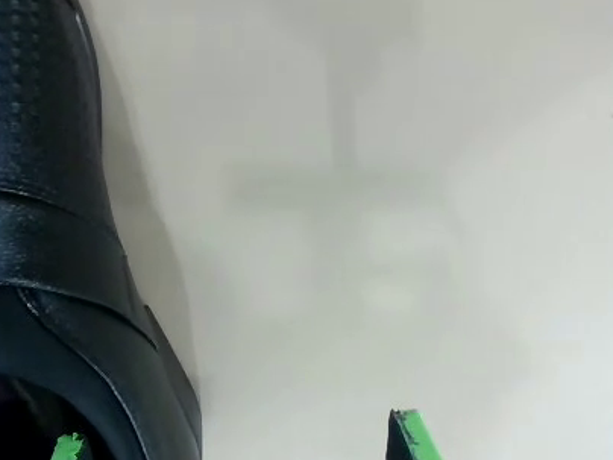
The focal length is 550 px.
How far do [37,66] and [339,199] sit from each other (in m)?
0.119

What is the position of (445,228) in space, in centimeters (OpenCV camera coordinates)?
(5.6, -0.1, 21.7)

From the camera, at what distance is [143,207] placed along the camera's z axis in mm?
203

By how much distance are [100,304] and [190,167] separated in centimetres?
7.9

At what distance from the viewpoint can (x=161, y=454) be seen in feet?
0.493

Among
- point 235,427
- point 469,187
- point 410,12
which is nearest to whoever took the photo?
point 410,12

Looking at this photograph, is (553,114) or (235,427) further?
(235,427)

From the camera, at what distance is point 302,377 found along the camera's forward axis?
0.231 meters

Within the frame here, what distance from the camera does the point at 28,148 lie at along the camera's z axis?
5.05 inches

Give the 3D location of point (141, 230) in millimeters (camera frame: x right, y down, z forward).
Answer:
(-63, 0, 206)

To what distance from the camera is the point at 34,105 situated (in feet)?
0.436

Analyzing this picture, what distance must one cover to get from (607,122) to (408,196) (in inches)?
3.81

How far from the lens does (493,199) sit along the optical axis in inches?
8.49

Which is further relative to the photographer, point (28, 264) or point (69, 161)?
point (69, 161)

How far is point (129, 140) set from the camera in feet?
0.641

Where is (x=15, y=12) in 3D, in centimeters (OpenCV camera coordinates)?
(-8.2, -6.4, 13.5)

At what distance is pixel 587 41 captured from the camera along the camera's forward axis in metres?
0.200

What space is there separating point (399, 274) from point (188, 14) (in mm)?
129

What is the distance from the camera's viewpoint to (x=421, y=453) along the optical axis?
0.116 m

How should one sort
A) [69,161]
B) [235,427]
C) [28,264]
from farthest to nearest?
[235,427], [69,161], [28,264]

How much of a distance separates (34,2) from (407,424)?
0.156 metres

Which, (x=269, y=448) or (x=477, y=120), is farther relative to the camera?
(x=269, y=448)

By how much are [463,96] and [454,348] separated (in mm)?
107
